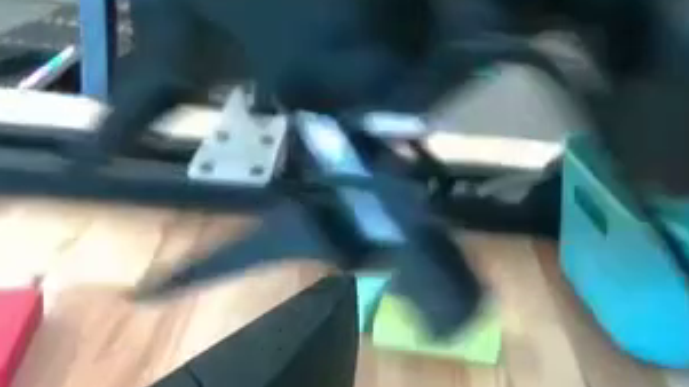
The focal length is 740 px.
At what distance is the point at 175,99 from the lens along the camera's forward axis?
25.3cm

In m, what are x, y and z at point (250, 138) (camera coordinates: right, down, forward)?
(-0.062, -0.038, 0.532)

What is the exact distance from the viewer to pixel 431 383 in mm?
338

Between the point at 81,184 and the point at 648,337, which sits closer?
the point at 648,337

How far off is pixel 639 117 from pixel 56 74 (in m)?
1.78

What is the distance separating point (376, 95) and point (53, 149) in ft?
1.26

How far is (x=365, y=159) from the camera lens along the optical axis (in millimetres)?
230

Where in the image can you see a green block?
(447, 346)

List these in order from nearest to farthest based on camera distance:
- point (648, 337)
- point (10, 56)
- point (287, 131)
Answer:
point (648, 337), point (287, 131), point (10, 56)

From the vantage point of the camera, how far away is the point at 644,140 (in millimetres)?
165

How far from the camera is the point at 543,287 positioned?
420 mm

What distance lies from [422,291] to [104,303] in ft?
0.73

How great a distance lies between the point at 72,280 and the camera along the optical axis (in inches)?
15.87

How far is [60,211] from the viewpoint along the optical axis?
471mm

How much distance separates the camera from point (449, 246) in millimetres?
213

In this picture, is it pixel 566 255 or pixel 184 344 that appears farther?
pixel 566 255

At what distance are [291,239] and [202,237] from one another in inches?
9.19

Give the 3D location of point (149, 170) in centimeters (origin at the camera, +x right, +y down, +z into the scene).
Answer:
(-11.8, -1.4, 48.7)
